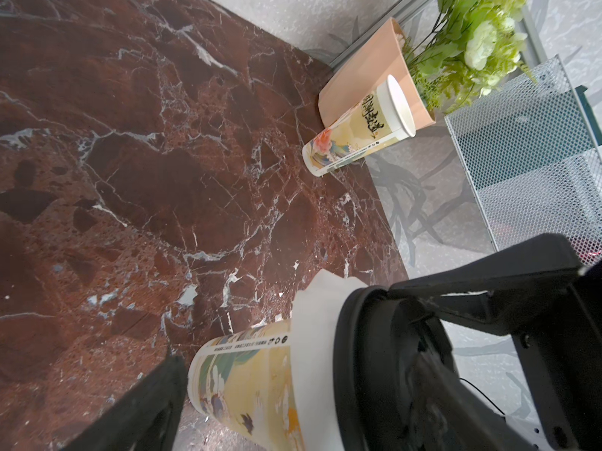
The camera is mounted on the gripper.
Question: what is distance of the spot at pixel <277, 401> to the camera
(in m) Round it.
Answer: approximately 0.13 metres

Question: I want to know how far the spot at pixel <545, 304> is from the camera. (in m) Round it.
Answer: approximately 0.13 metres

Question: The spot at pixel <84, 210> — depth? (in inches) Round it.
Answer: approximately 8 inches

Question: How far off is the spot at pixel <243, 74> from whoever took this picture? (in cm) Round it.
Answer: approximately 39 centimetres

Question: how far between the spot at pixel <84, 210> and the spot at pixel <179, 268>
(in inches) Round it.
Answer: approximately 3 inches

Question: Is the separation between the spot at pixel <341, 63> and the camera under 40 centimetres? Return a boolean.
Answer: false

